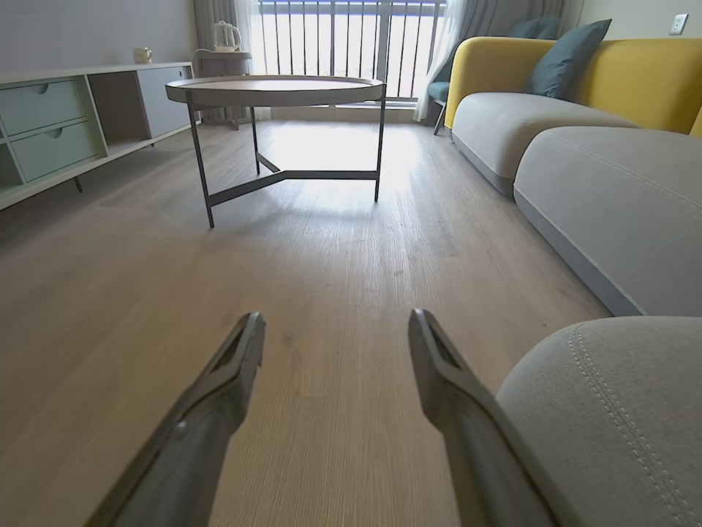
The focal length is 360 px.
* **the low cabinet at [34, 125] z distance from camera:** 1.17 meters
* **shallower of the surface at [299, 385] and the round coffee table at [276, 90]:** The surface at [299, 385]
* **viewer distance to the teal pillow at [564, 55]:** 1.94 meters
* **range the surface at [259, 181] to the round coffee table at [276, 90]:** 0.44 meters
